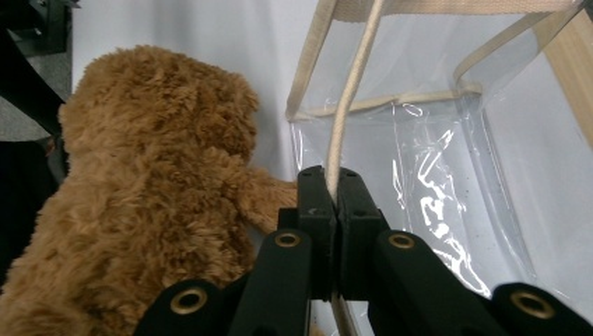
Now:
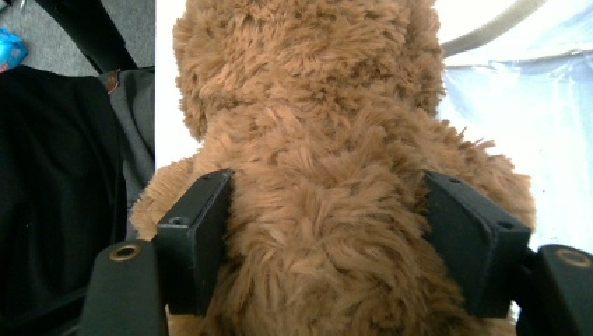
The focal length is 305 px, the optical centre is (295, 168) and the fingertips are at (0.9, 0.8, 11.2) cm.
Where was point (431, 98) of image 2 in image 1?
[230, 141]
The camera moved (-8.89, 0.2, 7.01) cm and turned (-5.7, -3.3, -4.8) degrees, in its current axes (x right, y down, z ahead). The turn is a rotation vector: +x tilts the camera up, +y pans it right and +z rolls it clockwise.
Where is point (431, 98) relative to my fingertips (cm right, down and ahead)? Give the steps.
Match in image 1: (230, 141)
Lens distortion: small
Without the rotation = (230, 141) rotated by (5.7, 3.3, 4.8) degrees = (251, 106)
Disparity in x = 251 - 431 = -180 px
Pixels from centre = 251 - 295 = -44 px
Depth = (focal length * move right - pixels from centre * move ahead) / disparity = (305 * (-8.89) - (-44) * 7.01) / (-180) = (-2711.45 - (-308.44)) / (-180) = -2403.01 / (-180) = 13.4 cm
Right of the camera = (x - centre x) * depth / focal length = (431 - 295) * 13.4 / 305 = 6.0 cm
Down from the camera = (y - centre y) * depth / focal length = (98 - 168) * 13.4 / 305 = -3.1 cm
Offset = (right, down, depth) - fingertips = (6.0, -3.1, 13.4) - (0.9, 0.8, 11.2) = (5.1, -3.9, 2.2) cm
Would the fingertips close on that exact spot? no
